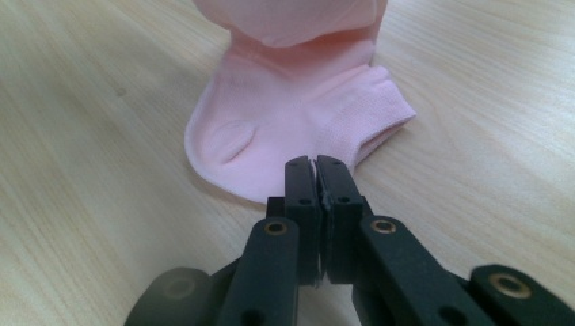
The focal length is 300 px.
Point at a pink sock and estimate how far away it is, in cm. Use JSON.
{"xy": [296, 101], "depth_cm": 14.0}
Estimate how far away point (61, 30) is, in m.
0.190
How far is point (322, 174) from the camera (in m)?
0.084
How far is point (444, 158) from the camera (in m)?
0.130
